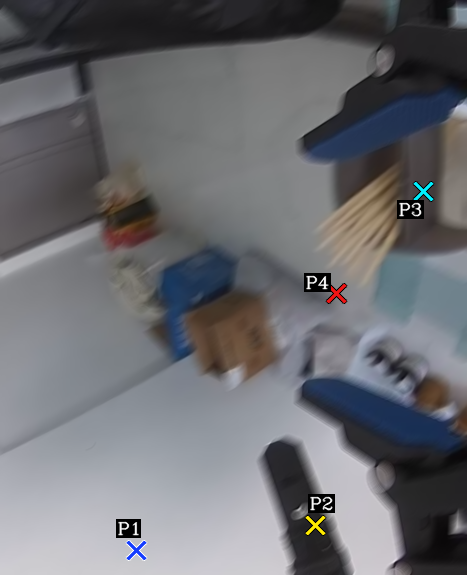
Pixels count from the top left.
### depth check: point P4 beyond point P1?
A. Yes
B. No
A

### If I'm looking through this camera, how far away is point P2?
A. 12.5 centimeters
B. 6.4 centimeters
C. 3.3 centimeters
A

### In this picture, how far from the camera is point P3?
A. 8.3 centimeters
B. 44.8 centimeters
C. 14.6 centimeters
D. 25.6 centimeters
D

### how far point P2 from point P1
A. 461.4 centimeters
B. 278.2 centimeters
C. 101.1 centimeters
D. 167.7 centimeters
C

